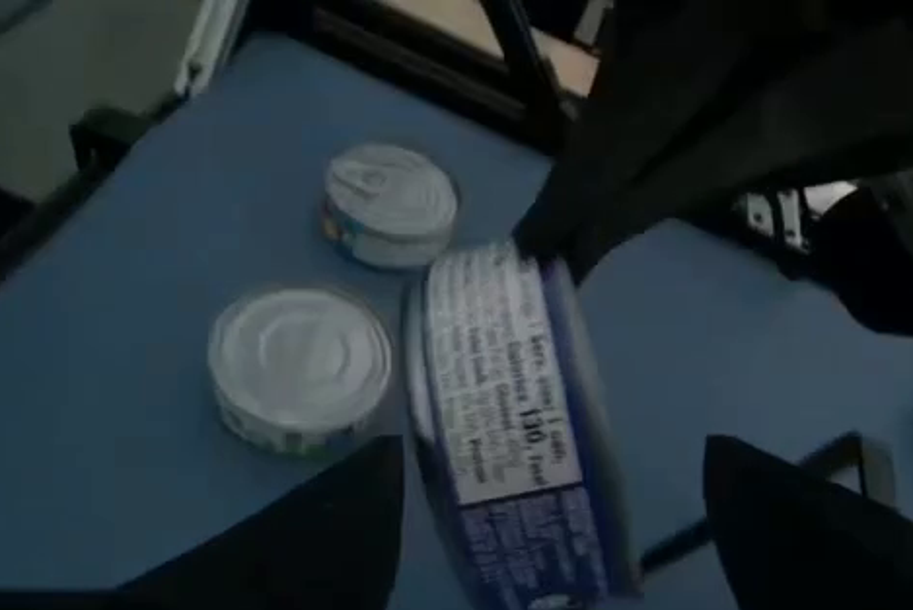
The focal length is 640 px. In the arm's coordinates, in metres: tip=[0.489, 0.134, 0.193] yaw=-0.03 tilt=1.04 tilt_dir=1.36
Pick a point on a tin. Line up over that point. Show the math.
Tin: pixel (499, 439)
Going straight down, the gripper lands at: (555, 461)
Offset right in the image ~ -0.010 m
Offset up in the image ~ 0.004 m
Image right, in the arm's axes = (cos(yaw), sin(yaw)) = (cos(-0.03), sin(-0.03)) = (1.000, -0.030)
Image up, in the arm's axes = (-sin(yaw), cos(yaw)) = (0.030, 1.000)
Move = offset right * image right + offset up * image up = -0.010 * (1.000, -0.030) + 0.004 * (0.030, 1.000) = (-0.010, 0.004) m
New position = tip + move = (0.489, 0.134) + (-0.010, 0.004) = (0.479, 0.138) m
Distance to move = sqrt((-0.010)**2 + 0.004**2) = 0.011 m
Lined up before moving (within 0.02 m)? 0.011 < 0.02, so yes
